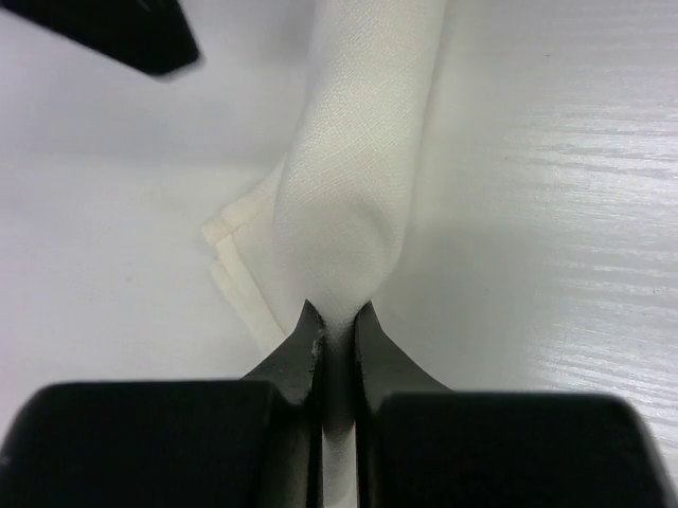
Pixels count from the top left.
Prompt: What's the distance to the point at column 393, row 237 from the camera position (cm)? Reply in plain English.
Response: The point at column 393, row 237 sits about 13 centimeters away.

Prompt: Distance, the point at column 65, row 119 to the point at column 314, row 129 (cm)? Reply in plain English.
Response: That's roughly 17 centimeters.

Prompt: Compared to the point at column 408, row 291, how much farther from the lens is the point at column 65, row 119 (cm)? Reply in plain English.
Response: That's about 6 centimeters.

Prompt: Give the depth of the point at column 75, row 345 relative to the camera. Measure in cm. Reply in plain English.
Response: Its depth is about 22 centimeters.

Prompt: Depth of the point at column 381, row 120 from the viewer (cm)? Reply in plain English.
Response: Estimated at 13 centimeters.

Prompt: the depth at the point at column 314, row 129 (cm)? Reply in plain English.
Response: It's about 13 centimeters away.

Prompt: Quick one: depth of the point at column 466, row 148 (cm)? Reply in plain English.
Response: I'd estimate 14 centimeters.

